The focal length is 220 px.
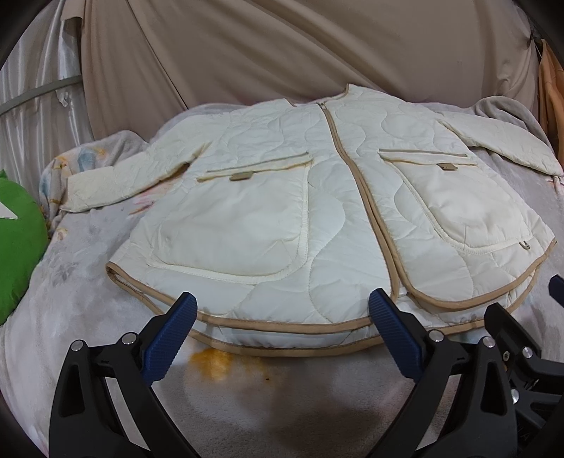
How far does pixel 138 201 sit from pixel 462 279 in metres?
0.450

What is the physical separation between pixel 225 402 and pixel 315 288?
0.092 meters

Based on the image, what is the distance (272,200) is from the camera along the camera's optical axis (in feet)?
0.655

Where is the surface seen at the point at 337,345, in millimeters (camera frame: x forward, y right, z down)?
(106, 31, 63)

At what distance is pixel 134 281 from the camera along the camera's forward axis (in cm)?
15.1

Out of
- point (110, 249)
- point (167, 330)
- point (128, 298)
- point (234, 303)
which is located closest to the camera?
point (167, 330)

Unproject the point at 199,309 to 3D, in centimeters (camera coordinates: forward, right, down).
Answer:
(13.1, -5.3, 5.2)

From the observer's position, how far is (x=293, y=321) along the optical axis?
0.379 ft

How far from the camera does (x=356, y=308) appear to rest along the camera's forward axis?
0.114 metres

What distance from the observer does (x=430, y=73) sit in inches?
15.28

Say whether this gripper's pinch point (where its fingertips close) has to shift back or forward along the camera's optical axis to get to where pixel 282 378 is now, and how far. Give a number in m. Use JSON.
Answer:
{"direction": "back", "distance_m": 0.024}

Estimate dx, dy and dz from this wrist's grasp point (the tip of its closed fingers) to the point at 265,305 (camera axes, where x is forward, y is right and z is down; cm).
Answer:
(-0.4, -0.9, 1.0)

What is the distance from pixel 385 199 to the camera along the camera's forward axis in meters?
0.184

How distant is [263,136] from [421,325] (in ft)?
1.193

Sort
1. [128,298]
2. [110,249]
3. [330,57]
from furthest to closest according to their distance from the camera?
[330,57] > [110,249] > [128,298]

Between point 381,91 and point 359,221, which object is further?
point 381,91

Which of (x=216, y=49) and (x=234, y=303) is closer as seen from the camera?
(x=234, y=303)

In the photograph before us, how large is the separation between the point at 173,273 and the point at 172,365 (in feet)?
0.237

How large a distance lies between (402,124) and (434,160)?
12.0 cm

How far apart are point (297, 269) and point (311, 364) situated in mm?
62

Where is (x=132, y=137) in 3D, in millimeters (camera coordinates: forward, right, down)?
(543, -484, -305)

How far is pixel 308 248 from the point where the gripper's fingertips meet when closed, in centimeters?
3.9

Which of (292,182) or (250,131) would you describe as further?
(250,131)

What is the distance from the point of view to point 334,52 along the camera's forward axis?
43.4 cm

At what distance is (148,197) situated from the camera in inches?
13.00

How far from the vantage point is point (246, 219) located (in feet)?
0.606

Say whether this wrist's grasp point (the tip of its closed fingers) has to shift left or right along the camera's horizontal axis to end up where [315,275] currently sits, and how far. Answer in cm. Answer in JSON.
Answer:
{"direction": "right", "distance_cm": 2.3}
